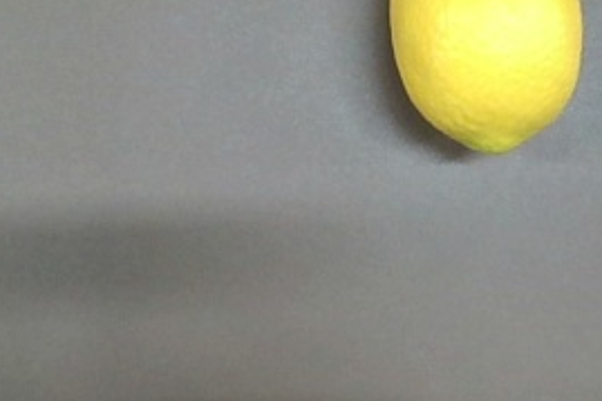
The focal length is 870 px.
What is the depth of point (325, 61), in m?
0.294
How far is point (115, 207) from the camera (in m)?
0.294
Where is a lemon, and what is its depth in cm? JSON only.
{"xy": [486, 21], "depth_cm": 24.3}
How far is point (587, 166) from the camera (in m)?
0.307
